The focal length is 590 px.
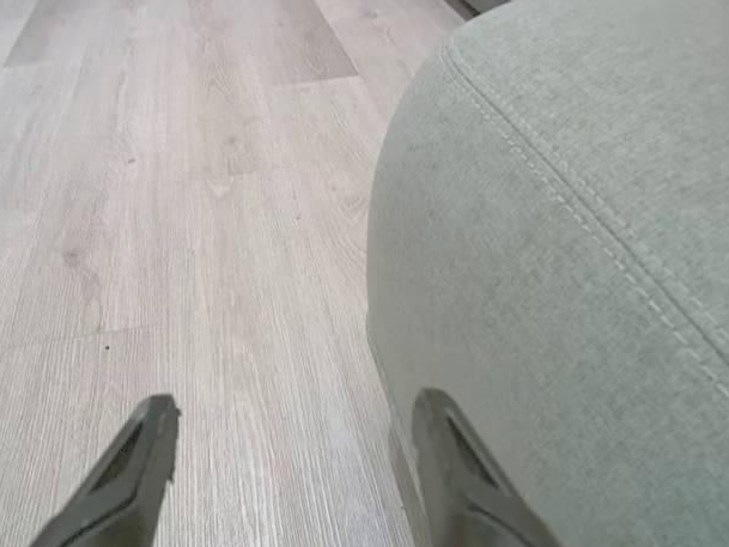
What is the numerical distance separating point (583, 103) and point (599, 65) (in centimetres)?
2.6

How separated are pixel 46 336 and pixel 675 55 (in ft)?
2.150

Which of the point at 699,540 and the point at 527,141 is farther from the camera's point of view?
the point at 527,141

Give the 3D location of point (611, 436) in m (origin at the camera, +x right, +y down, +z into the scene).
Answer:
(0.076, 0.051, 0.194)

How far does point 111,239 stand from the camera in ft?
2.633

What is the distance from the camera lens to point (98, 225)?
832mm

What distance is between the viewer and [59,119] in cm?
110.5

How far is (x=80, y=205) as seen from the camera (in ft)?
2.865

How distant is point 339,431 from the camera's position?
0.563m

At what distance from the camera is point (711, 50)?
0.860 feet

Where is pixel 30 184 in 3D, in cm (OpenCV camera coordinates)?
(-54.1, -14.5, 92.1)

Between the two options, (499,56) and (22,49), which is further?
(22,49)

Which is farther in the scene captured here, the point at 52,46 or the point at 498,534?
the point at 52,46

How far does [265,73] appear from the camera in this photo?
1.235 metres

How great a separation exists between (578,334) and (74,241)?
76.4 cm

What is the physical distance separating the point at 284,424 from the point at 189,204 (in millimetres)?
430

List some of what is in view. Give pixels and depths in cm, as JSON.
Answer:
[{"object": "seat", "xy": [722, 243], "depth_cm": 19.3}]

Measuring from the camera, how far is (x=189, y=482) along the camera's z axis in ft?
1.696
